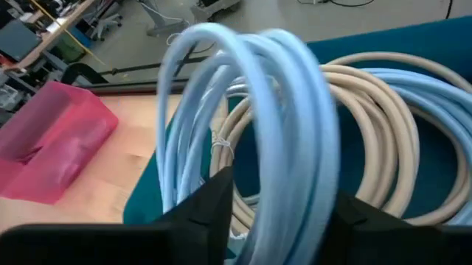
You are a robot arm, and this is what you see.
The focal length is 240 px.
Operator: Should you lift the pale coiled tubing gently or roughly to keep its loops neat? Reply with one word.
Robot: Gently
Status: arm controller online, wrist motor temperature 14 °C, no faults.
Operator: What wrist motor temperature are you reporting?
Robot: 14 °C
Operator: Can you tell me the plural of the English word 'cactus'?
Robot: Cacti or cactuses
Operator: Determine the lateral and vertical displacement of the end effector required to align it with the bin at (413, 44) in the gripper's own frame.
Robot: Approximately 115 mm to the right and 56 mm up.
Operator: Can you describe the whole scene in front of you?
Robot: Coils of light blue and beige tubing or cable are near my gripper, with a blurry light blue coil closest to me. Behind them are a teal surface and a light wooden surface, with a pinkish-red bin on the left. The background shows a floor with some equipment and a cluttered desk.
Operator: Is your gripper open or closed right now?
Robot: Partly open, fingers apart
